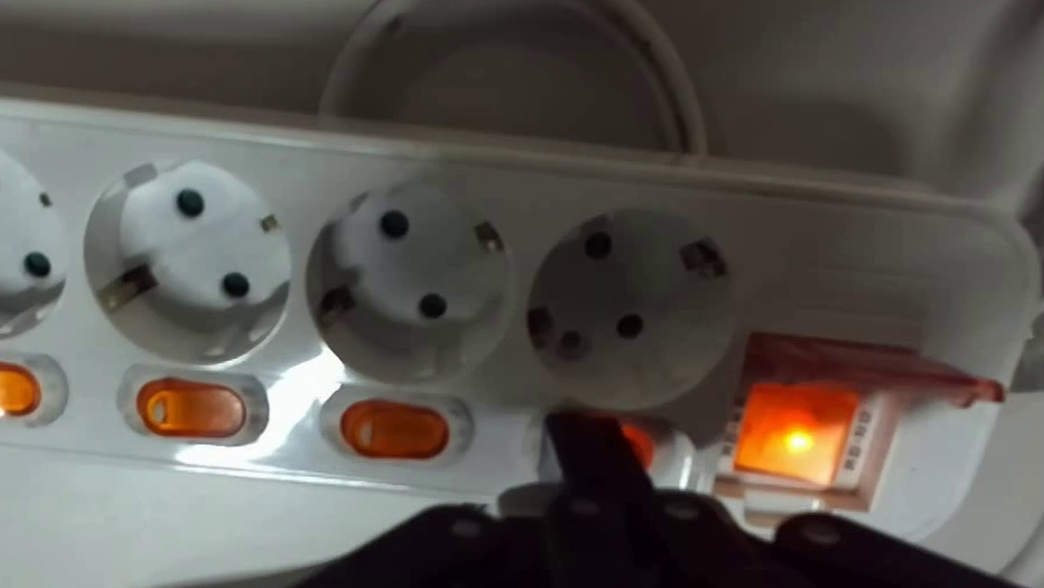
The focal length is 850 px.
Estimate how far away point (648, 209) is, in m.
0.159
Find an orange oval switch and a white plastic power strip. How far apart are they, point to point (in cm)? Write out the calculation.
Orange oval switch: at (389, 430), depth ≈ 17.4 cm
White plastic power strip: at (863, 262), depth ≈ 15.8 cm
Offset in the image plane ≈ 9.4 cm
Depth offset = 17.4 - 15.8 = 1.6 cm
Total distance = √(offset in the image plane² + depth offset²) = √(9.4² + 1.6²) = 9.5 cm
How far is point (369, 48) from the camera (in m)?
0.186
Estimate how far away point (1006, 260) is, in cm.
15.6
